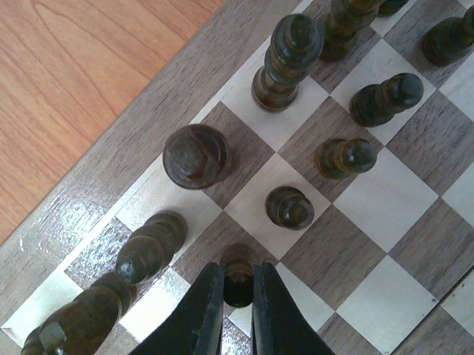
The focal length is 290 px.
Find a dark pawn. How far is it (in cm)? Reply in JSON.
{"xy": [375, 103], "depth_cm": 9.7}
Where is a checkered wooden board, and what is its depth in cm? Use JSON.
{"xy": [378, 275], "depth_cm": 11.4}
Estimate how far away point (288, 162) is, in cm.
11.3
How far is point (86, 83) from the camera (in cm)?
13.7
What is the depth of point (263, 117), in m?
0.113
